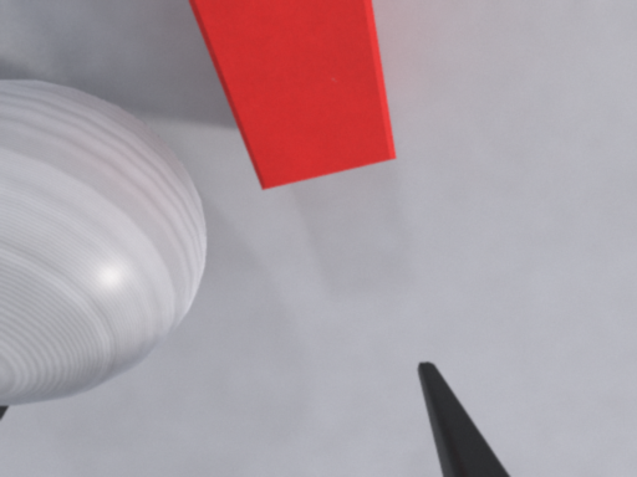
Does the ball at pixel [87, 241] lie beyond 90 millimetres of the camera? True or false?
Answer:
false
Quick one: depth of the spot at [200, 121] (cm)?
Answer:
Close to 11.4 centimetres.
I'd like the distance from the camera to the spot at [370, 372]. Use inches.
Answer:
Maybe 7.3 inches.
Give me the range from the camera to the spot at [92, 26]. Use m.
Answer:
I'd say 0.099 metres.
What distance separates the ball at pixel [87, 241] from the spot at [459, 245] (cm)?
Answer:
Around 11.3 centimetres, point to point.
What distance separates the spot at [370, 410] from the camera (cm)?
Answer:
It's about 20.3 centimetres away.
